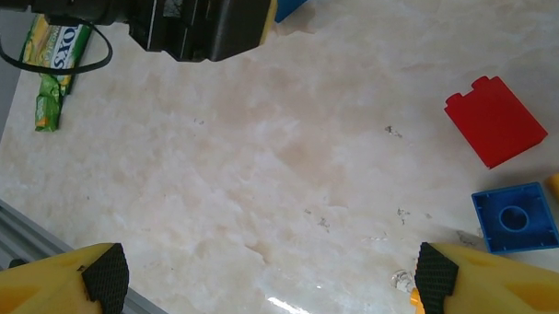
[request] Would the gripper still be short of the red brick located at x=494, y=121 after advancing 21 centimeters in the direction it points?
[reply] No.
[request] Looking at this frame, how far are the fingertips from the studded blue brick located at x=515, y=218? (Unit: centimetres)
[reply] About 15.5 centimeters.
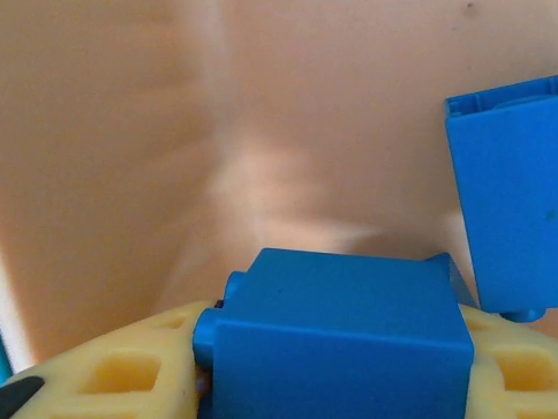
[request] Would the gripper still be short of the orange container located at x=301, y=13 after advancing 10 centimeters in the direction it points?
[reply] No.
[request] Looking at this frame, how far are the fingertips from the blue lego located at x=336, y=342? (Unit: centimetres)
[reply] About 3.1 centimeters.
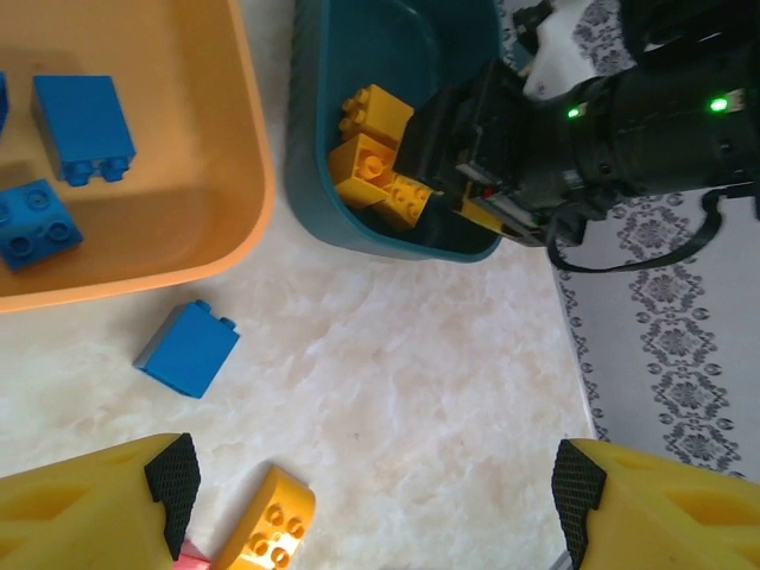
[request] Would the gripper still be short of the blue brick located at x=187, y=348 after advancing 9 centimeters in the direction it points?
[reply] Yes.
